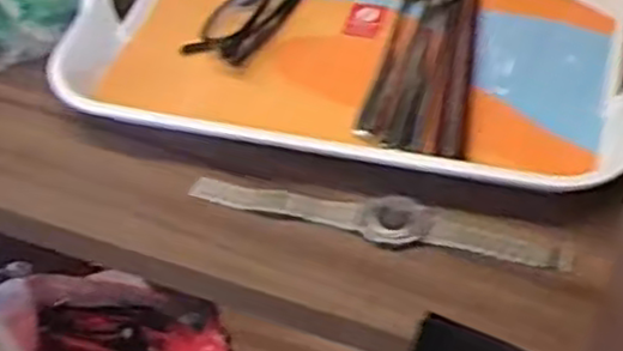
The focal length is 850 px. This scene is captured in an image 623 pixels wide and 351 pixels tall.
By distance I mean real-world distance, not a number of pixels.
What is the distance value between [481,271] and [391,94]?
0.425 ft

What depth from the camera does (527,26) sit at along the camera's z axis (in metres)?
0.68

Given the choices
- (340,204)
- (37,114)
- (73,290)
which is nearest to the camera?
(340,204)

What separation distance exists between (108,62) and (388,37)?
186mm

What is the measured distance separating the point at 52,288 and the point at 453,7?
46.4 centimetres

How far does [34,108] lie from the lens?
1.801 feet

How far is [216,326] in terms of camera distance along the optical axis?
730 mm

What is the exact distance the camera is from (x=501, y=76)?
2.298ft

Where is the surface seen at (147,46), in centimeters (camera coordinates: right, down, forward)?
(-10.7, -8.5, 57.9)

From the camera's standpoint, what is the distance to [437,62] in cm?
53.3

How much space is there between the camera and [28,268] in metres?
0.71

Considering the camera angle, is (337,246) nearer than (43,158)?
Yes

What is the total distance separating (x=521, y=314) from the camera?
16.87 inches

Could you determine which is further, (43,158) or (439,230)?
(43,158)

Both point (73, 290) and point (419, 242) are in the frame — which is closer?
point (419, 242)

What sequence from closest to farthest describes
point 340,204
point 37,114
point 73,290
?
1. point 340,204
2. point 37,114
3. point 73,290

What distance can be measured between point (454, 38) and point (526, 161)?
9.3 centimetres

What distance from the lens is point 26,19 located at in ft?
1.78

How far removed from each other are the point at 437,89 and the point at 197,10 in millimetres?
180

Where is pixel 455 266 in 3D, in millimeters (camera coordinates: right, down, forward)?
(77, 49, 451)

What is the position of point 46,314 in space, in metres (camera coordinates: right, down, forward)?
(-0.248, 0.131, 0.817)

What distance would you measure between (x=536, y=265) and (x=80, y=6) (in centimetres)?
32.5

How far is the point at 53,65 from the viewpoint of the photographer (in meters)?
0.55
